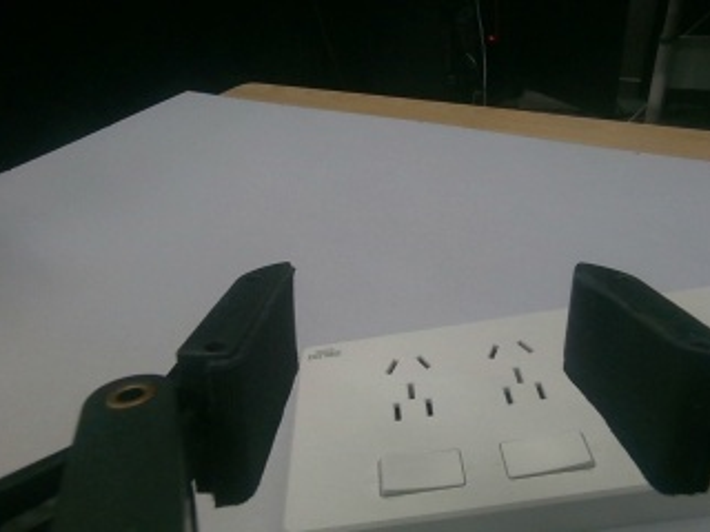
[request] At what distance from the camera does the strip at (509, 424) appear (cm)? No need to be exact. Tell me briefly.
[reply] Roughly 18 cm.
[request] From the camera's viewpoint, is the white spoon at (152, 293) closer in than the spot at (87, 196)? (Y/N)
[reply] The camera can't see the white spoon from here.
